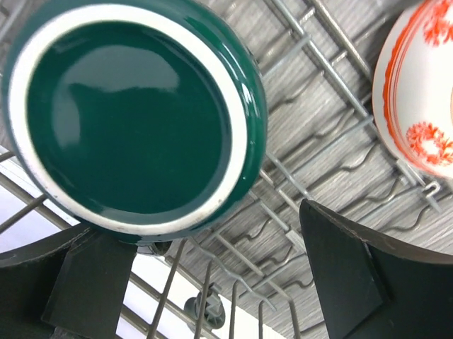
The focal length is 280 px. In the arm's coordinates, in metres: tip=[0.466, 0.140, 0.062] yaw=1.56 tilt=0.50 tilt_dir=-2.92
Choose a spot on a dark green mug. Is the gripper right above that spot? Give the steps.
Dark green mug: pixel (136, 112)
Spot straight below the gripper: (229, 175)
Gap right in the picture ≈ -0.018 m
Gap up in the picture ≈ 0.059 m
Picture right, in the arm's axes = (cos(yaw), sin(yaw)) = (cos(1.56), sin(1.56)) = (0.011, 1.000)
Picture up, in the arm's axes = (-sin(yaw), cos(yaw)) = (-1.000, 0.011)
Move = gap right × picture right + gap up × picture up = -0.018 × (0.011, 1.000) + 0.059 × (-1.000, 0.011) = (-0.059, -0.017) m
New position = tip + move = (0.466, 0.140) + (-0.059, -0.017) = (0.407, 0.123) m
Length of the move = √((-0.059)² + (-0.017)²) = 0.061 m
Lined up (within 0.02 m)? 0.061 ≥ 0.02, so no
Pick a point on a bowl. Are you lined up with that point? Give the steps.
Bowl: pixel (413, 93)
Spot straight below the gripper: (229, 175)
Gap right in the picture ≈ 0.088 m
Gap up in the picture ≈ 0.059 m
Picture right, in the arm's axes = (cos(yaw), sin(yaw)) = (cos(1.56), sin(1.56)) = (0.011, 1.000)
Picture up, in the arm's axes = (-sin(yaw), cos(yaw)) = (-1.000, 0.011)
Move = gap right × picture right + gap up × picture up = 0.088 × (0.011, 1.000) + 0.059 × (-1.000, 0.011) = (-0.058, 0.089) m
New position = tip + move = (0.466, 0.140) + (-0.058, 0.089) = (0.408, 0.229) m
Length of the move = √((-0.058)² + 0.089²) = 0.106 m
Lined up (within 0.02 m)? 0.106 ≥ 0.02, so no
